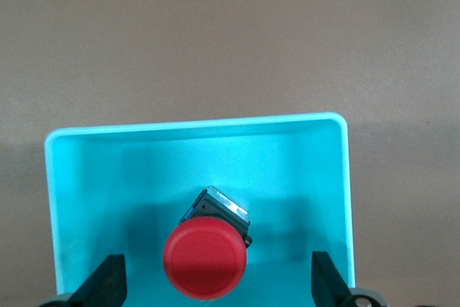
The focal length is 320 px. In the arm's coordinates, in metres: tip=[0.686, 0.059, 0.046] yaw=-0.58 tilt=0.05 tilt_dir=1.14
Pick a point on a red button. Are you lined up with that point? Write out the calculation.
Red button: pixel (206, 256)
Where the gripper would land: (220, 260)
Error right in the image ~ -0.005 m
Error up in the image ~ 0.011 m
Image right, in the arm's axes = (cos(yaw), sin(yaw)) = (cos(-0.58), sin(-0.58)) = (0.836, -0.548)
Image up, in the arm's axes = (-sin(yaw), cos(yaw)) = (0.548, 0.836)
Move = error right * image right + error up * image up = -0.005 * (0.836, -0.548) + 0.011 * (0.548, 0.836) = (0.002, 0.012) m
Target = tip + move = (0.686, 0.059) + (0.002, 0.012) = (0.688, 0.071) m
Length of the move = sqrt(0.002**2 + 0.012**2) = 0.012 m
Lined up (within 0.02 m)? 0.012 < 0.02, so yes
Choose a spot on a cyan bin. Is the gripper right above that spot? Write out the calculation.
Cyan bin: pixel (197, 128)
Where the gripper would land: (220, 260)
Error right in the image ~ -0.009 m
Error up in the image ~ 0.070 m
Image right, in the arm's axes = (cos(yaw), sin(yaw)) = (cos(-0.58), sin(-0.58)) = (0.836, -0.548)
Image up, in the arm's axes = (-sin(yaw), cos(yaw)) = (0.548, 0.836)
Move = error right * image right + error up * image up = -0.009 * (0.836, -0.548) + 0.070 * (0.548, 0.836) = (0.031, 0.063) m
Target = tip + move = (0.686, 0.059) + (0.031, 0.063) = (0.717, 0.122) m
Length of the move = sqrt(0.031**2 + 0.063**2) = 0.070 m
Lined up (within 0.02 m)? 0.070 >= 0.02, so no
